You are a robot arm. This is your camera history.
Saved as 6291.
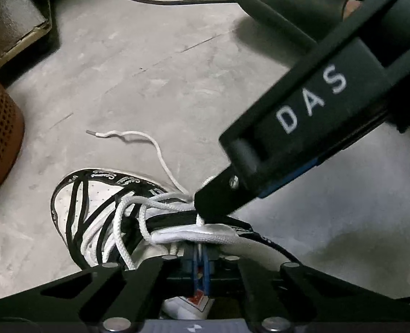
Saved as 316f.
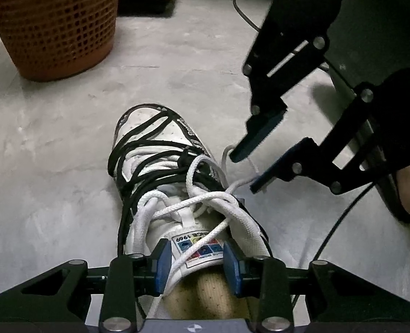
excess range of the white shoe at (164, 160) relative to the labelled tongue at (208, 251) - 4.7 cm
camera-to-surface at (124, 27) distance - 48.4 cm
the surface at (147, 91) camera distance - 38.1 cm
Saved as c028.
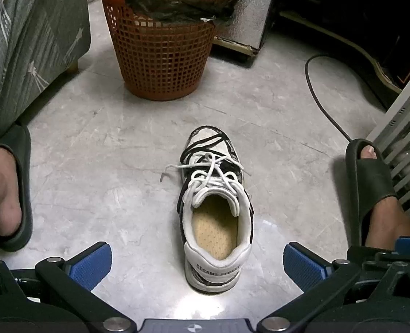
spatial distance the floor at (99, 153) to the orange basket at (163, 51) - 22.5 cm
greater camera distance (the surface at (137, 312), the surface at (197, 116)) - the surface at (197, 116)
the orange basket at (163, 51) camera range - 46.0 cm
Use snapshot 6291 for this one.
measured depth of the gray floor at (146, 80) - 35.7 cm
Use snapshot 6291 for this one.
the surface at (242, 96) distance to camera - 32.2 cm
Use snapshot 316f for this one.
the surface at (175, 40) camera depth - 47.3 cm
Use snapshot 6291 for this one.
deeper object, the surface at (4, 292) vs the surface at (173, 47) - the surface at (173, 47)
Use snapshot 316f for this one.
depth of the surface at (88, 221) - 26.3 cm
